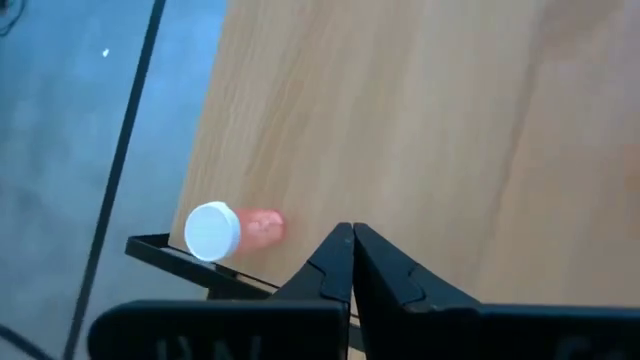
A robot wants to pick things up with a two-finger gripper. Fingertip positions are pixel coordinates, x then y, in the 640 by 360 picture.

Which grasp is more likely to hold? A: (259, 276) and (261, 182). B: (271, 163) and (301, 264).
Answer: A

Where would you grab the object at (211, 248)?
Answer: [[239, 184], [246, 275]]

